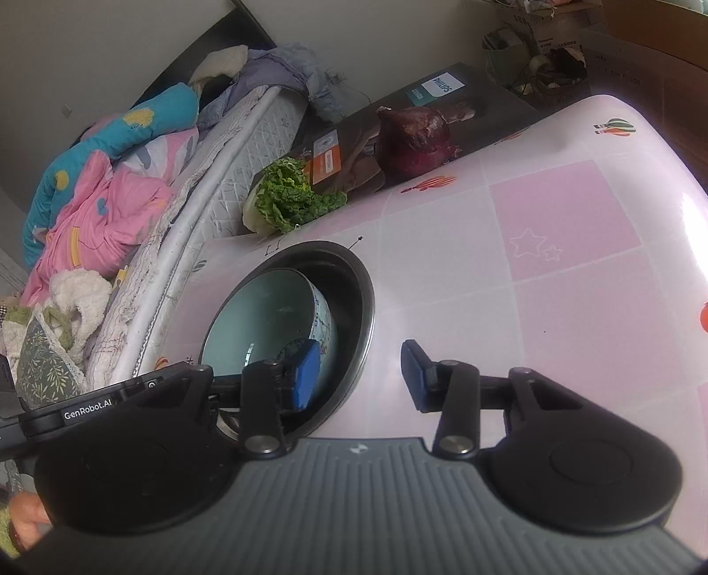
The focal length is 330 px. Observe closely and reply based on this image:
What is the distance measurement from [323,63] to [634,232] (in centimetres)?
164.7

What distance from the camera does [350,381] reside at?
6.84 inches

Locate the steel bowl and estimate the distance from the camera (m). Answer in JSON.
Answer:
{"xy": [354, 283], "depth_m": 0.218}

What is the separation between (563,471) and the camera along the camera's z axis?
42 millimetres

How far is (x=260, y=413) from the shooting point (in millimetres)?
66

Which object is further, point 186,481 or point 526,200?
point 526,200

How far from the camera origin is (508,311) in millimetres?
198

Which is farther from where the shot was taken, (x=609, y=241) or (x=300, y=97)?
(x=300, y=97)

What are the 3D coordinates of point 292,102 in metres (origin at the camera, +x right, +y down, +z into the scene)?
(-0.292, -0.744, 1.313)

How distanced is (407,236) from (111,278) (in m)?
0.716

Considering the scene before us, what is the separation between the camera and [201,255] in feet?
1.802

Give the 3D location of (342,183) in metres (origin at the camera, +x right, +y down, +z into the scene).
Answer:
(-0.025, -0.138, 0.512)

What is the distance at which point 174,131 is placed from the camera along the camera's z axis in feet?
3.038

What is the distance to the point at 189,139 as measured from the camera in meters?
0.969

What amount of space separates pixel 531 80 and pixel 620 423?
1.418 meters

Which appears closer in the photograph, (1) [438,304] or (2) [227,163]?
(1) [438,304]

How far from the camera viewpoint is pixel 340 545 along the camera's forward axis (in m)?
0.034

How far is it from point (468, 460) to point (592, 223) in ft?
0.713
